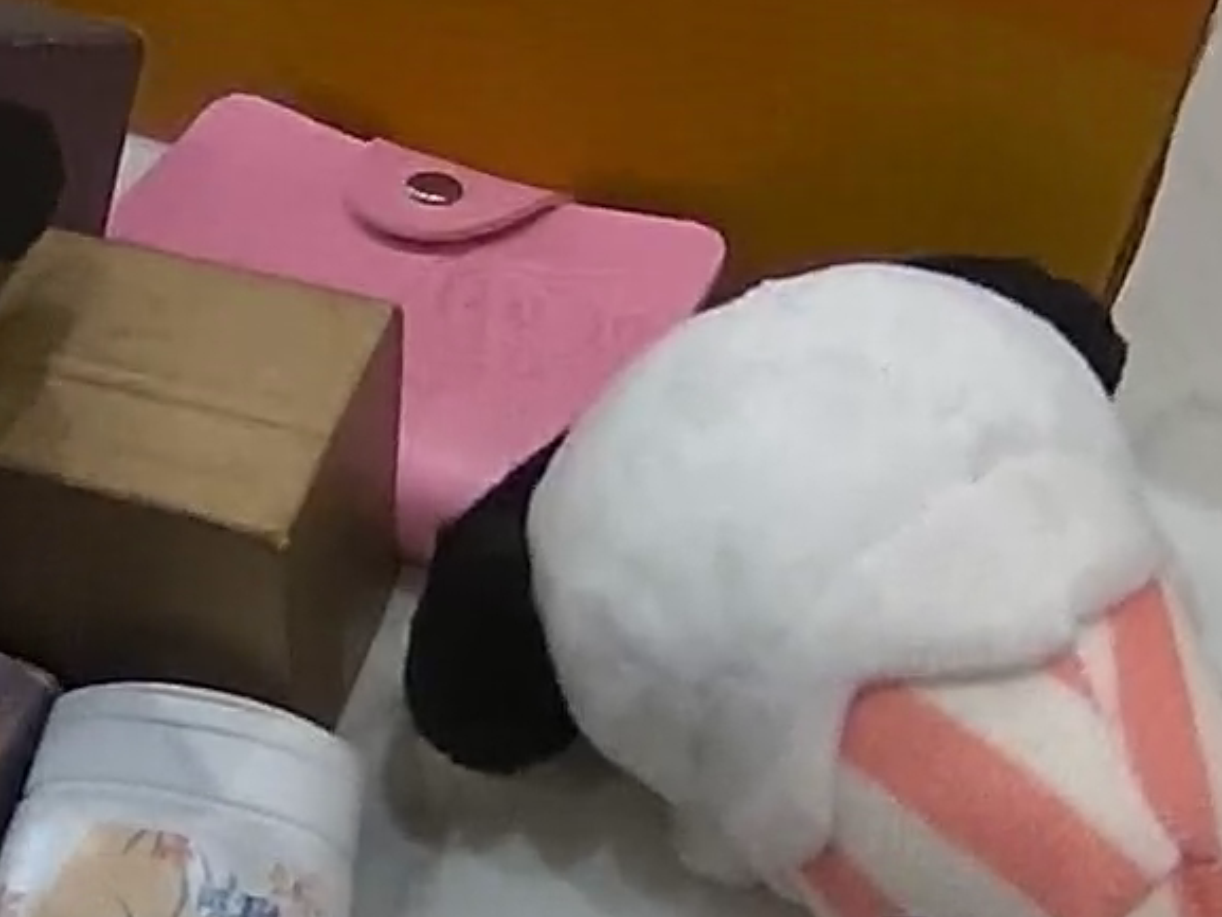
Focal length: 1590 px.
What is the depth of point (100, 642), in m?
0.199
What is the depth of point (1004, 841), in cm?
15.3
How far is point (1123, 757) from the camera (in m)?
0.153
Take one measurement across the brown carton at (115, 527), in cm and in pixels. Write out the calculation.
Actual size ≈ 5.6 cm
Edges: (82, 681), (174, 259)
Size in pixels = sqrt((174 - 82)^2 + (681 - 259)^2) = 432 px
